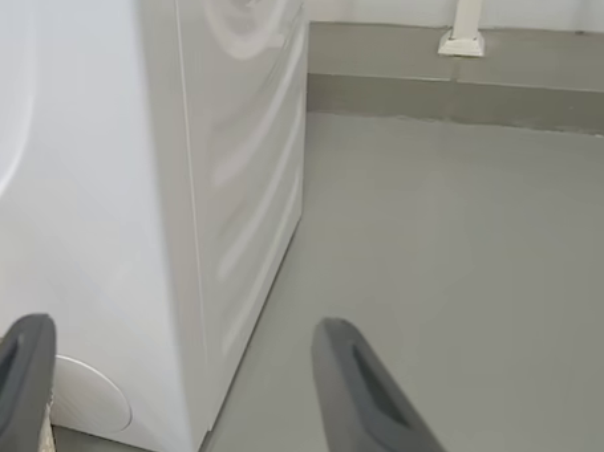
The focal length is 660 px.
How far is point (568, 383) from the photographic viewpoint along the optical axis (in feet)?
2.280

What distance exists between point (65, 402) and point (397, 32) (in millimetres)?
940

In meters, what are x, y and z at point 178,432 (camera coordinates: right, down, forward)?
(-0.101, 0.172, 0.543)

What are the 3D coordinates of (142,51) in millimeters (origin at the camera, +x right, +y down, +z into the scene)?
(-85, -95, 349)

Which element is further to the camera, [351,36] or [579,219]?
[351,36]

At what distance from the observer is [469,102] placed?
1112 mm

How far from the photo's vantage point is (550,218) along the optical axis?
36.35 inches

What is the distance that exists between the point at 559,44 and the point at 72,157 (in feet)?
3.413

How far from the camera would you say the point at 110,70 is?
35.5 centimetres

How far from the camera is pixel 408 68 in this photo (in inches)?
44.72

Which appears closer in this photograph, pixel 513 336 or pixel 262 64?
pixel 262 64

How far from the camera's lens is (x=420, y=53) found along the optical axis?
1.184 metres

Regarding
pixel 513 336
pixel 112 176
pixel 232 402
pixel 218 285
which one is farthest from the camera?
pixel 513 336

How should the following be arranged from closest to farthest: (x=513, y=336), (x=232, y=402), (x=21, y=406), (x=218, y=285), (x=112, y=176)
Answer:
(x=21, y=406) → (x=112, y=176) → (x=218, y=285) → (x=232, y=402) → (x=513, y=336)

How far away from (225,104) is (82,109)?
142 mm

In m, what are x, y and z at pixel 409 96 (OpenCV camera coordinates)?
(0.168, -0.210, 1.124)

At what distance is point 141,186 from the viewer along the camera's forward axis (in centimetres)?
39.8

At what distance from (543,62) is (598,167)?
224 mm

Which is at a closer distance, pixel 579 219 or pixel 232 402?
pixel 232 402

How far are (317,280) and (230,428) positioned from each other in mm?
237

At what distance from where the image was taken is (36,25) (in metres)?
0.350

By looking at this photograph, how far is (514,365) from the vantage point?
71.2 centimetres

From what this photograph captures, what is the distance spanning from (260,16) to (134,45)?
226mm
